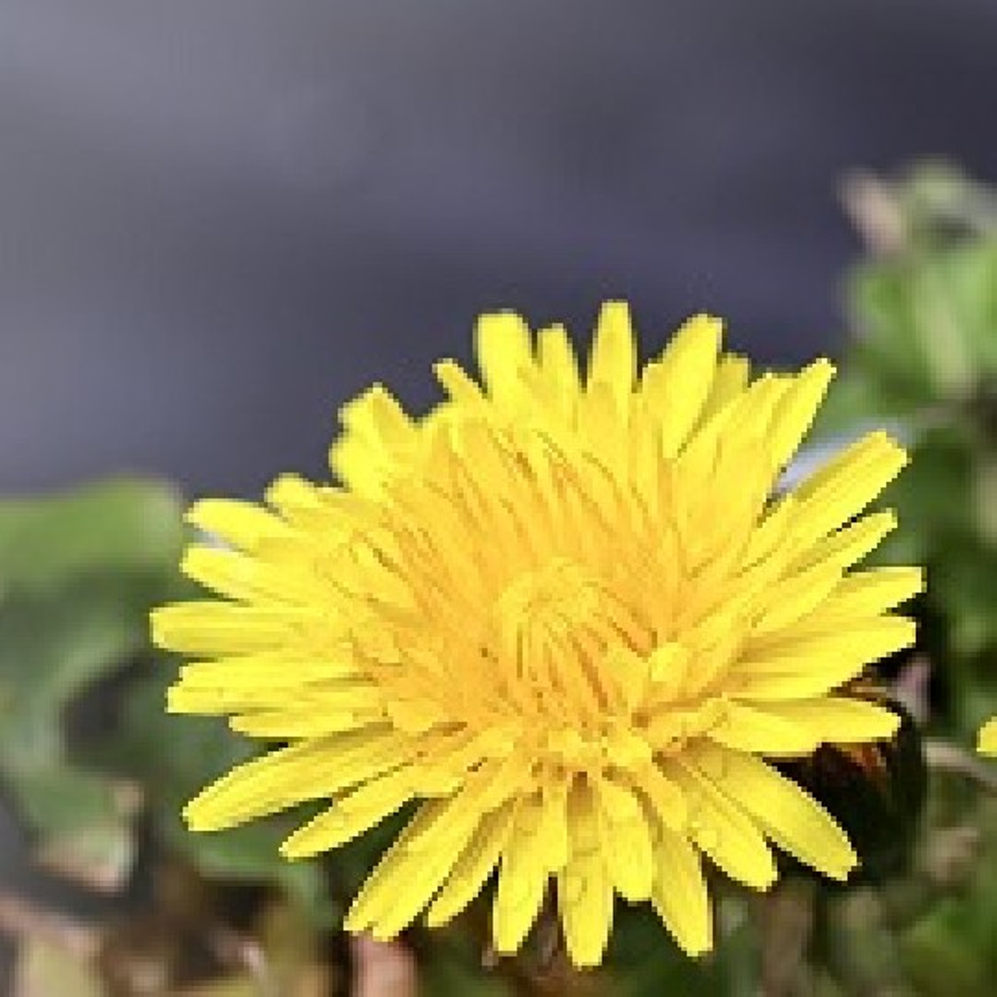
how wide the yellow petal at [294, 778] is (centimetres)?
0.3 cm

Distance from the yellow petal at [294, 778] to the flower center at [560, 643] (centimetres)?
1.6 cm

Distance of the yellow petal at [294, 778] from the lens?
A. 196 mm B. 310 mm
A

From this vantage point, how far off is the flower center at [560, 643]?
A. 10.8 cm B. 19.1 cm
B

